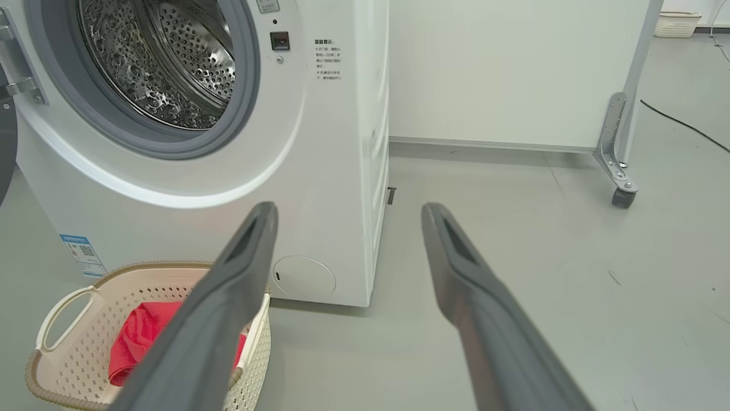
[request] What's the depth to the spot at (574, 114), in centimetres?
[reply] 97.7 centimetres
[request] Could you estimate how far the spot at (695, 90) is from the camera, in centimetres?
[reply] 160.5 centimetres
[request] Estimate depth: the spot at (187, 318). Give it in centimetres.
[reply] 6.9 centimetres
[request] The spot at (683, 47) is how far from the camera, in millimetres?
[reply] 2209 millimetres
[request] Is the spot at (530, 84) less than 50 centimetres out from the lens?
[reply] nope
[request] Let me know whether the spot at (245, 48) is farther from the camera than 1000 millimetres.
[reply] nope
